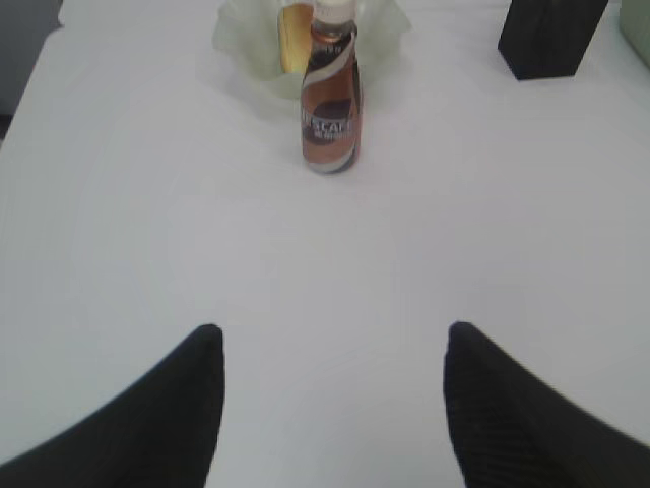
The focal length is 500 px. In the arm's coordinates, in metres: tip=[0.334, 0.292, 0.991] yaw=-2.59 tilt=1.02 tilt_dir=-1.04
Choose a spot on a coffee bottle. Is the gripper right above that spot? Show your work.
Coffee bottle: pixel (330, 111)
Spot straight below the gripper: below the image
Error right in the image ~ 0.005 m
Error up in the image ~ 0.289 m
Image right, in the arm's axes = (cos(yaw), sin(yaw)) = (cos(-2.59), sin(-2.59)) = (-0.852, -0.524)
Image up, in the arm's axes = (-sin(yaw), cos(yaw)) = (0.524, -0.852)
Move = error right * image right + error up * image up = 0.005 * (-0.852, -0.524) + 0.289 * (0.524, -0.852) = (0.147, -0.249) m
Target = tip + move = (0.334, 0.292) + (0.147, -0.249) = (0.481, 0.043) m
Distance to move = sqrt(0.147**2 + (-0.249)**2) = 0.289 m
Lined up (within 0.02 m)? 0.289 >= 0.02, so no
